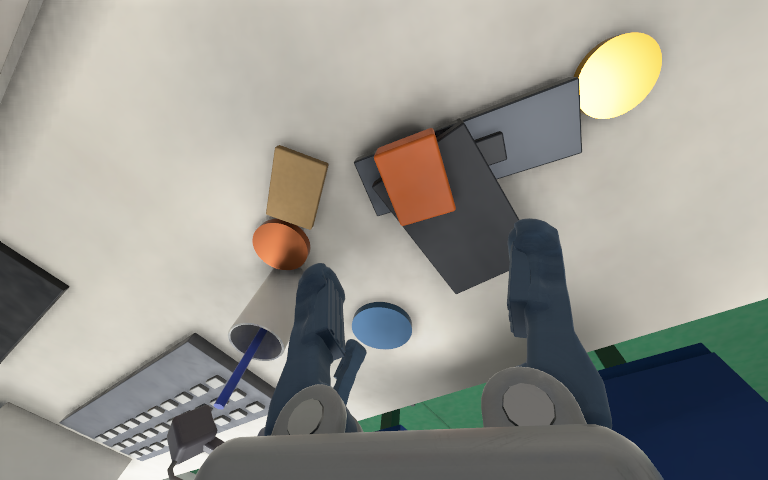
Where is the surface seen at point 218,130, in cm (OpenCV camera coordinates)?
(-18.7, -12.4, 31.5)

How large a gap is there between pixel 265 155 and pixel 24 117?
291 mm

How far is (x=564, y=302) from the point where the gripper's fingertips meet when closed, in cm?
5.9

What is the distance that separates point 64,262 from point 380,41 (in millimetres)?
590

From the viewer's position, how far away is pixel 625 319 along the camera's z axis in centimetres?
39.9

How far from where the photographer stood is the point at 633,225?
1.068ft

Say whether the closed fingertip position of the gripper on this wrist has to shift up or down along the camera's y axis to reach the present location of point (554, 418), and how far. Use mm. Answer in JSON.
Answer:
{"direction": "down", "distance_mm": 23}

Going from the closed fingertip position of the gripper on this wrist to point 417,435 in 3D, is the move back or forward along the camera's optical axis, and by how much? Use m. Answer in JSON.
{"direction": "back", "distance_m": 0.078}

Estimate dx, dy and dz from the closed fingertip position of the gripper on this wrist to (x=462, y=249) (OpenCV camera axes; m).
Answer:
(0.077, 0.001, 0.205)

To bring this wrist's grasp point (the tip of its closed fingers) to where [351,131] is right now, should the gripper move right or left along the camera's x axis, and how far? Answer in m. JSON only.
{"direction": "left", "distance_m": 0.050}

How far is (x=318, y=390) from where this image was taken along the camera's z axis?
0.240 feet

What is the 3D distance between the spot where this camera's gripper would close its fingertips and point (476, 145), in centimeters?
19.0

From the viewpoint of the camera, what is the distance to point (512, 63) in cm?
25.7

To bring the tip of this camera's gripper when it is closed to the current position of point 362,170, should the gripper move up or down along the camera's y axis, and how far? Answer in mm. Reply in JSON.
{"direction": "up", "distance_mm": 86}

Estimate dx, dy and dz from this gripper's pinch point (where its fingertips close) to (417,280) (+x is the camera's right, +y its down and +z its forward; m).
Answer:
(0.033, 0.048, 0.277)

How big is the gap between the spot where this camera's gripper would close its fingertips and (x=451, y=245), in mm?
213

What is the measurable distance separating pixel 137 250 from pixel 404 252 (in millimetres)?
403

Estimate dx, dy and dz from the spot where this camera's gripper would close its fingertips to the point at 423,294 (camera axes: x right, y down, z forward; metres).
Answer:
(0.043, 0.071, 0.289)

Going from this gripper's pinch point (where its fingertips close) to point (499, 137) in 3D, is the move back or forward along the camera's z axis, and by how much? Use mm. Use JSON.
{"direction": "forward", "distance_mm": 143}

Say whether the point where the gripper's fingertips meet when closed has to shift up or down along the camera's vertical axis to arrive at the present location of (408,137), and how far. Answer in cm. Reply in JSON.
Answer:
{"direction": "up", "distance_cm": 11.0}
